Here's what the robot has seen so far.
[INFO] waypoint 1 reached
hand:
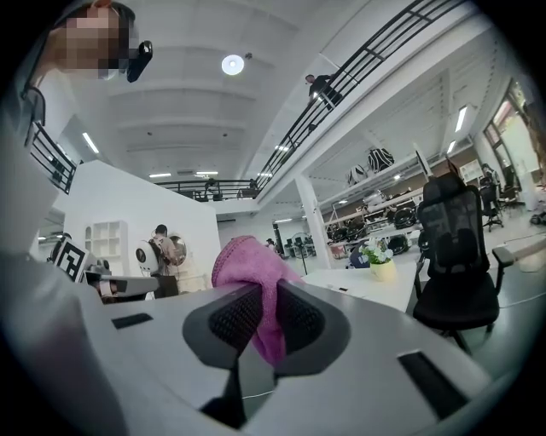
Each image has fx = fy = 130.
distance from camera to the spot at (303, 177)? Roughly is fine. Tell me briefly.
Close to 2.8 m.
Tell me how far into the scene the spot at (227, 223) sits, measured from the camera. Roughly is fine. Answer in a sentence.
I'd say 5.3 m.
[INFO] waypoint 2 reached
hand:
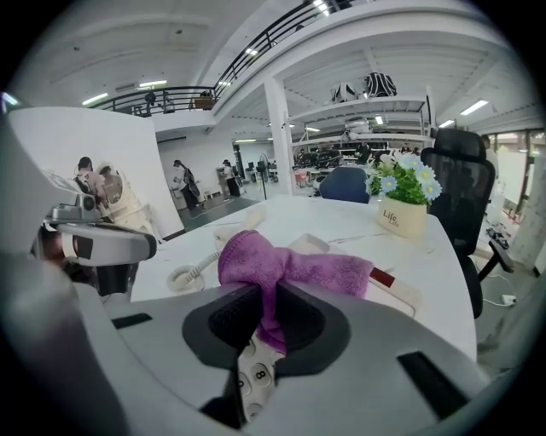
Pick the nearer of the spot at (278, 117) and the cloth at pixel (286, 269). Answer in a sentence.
That's the cloth at pixel (286, 269).
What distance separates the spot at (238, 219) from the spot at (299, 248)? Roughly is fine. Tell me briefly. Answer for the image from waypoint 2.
~0.4 m
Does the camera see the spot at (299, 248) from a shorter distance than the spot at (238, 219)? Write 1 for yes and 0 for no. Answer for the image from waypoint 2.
1
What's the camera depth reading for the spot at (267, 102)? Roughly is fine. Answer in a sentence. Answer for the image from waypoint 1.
The camera is 3.7 m from the spot at (267, 102).
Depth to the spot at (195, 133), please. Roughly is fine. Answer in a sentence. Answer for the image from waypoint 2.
The depth is 3.7 m.
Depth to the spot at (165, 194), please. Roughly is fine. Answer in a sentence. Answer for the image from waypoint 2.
The spot at (165, 194) sits about 1.8 m away.
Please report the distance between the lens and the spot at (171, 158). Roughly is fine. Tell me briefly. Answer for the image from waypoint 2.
Depth: 3.5 m.
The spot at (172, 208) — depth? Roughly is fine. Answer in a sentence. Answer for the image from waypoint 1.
It's 2.3 m away.
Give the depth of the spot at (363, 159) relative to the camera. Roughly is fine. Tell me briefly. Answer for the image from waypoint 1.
Looks like 3.0 m.
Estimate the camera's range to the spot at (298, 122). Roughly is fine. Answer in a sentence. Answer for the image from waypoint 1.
It's roughly 2.7 m from the lens.
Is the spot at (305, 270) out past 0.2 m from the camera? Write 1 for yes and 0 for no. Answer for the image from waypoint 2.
0
